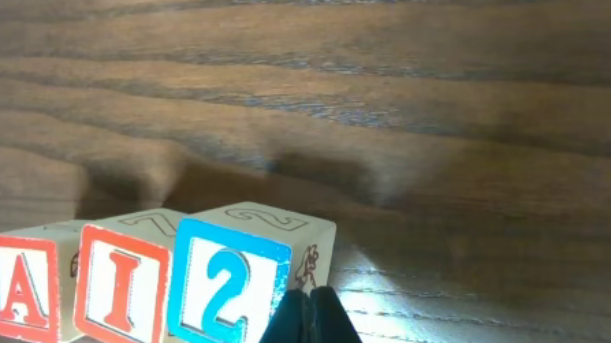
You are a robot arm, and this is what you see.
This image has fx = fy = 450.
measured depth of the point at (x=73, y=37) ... 154 mm
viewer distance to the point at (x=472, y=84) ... 105 mm
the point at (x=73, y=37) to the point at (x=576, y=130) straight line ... 158 mm
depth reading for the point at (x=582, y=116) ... 97 mm
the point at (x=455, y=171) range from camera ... 108 mm
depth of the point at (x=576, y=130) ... 98 mm
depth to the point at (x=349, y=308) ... 121 mm
